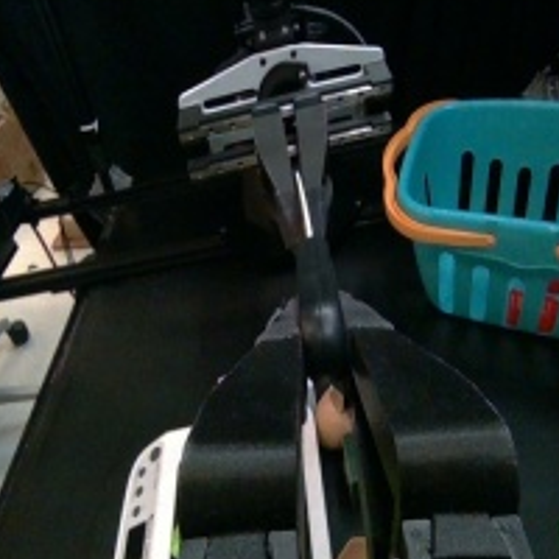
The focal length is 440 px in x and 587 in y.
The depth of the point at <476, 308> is 0.47m.
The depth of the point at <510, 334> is 0.47m.
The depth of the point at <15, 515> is 0.46m.
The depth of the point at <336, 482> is 0.41m.
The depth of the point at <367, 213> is 0.63m.
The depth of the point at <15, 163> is 2.04m.
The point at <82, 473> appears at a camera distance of 0.48m.
